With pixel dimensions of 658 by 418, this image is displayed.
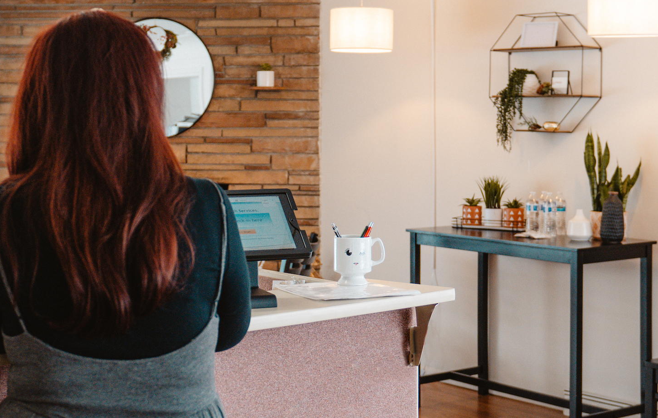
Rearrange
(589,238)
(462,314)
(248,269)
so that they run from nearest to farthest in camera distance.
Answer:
1. (248,269)
2. (589,238)
3. (462,314)

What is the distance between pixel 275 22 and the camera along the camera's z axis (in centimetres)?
586

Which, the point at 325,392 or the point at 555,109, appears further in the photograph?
the point at 555,109

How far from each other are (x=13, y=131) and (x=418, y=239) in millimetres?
3524

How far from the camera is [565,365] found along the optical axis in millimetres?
5036

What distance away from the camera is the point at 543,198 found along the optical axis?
4.79 meters

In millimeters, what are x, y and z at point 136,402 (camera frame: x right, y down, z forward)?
(-301, 302, 1526)

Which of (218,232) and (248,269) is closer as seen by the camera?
(218,232)

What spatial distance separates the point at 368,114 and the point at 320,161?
1.52 ft

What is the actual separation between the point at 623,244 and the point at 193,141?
8.62ft

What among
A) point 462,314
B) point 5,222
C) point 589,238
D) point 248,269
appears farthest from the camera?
point 462,314

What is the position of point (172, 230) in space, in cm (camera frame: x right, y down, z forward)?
(-24, 3, 149)

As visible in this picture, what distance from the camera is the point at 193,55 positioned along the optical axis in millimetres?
5842

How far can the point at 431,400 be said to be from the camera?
511cm

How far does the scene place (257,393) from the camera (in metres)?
2.27

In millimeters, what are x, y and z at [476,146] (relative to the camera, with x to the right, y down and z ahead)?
(780, -333, 5294)

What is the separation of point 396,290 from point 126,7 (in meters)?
3.90

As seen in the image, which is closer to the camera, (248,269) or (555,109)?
(248,269)

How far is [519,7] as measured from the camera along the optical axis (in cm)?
505

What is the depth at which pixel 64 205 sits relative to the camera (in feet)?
4.76

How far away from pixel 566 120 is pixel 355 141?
53.0 inches

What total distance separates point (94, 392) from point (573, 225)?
3349 mm

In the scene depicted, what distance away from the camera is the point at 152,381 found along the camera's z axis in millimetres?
1530
